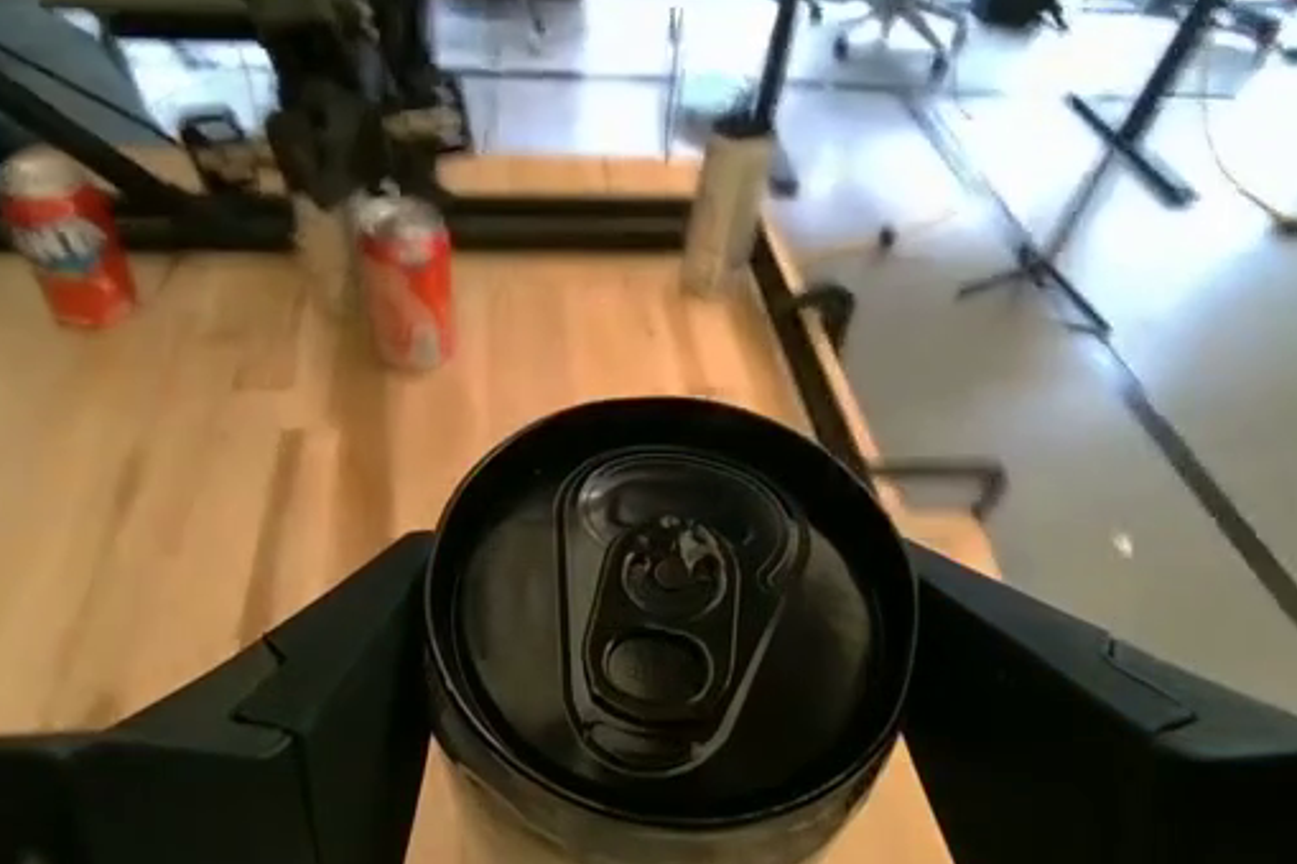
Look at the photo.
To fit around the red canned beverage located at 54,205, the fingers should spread 66 millimeters.
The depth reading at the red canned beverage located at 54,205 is 587 millimeters.
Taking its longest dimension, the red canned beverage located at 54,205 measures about 136 millimeters.
